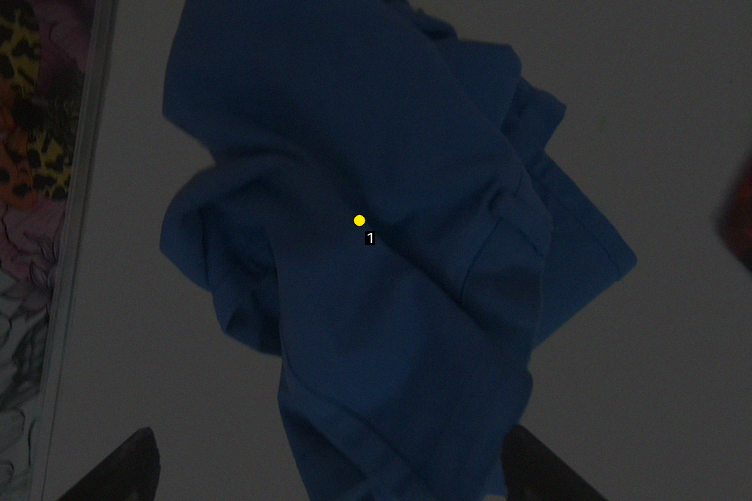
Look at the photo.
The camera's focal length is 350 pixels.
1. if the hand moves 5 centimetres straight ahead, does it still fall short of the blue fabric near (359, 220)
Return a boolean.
True
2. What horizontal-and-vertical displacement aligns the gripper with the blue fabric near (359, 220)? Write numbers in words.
Two centimetres right, two centimetres up.
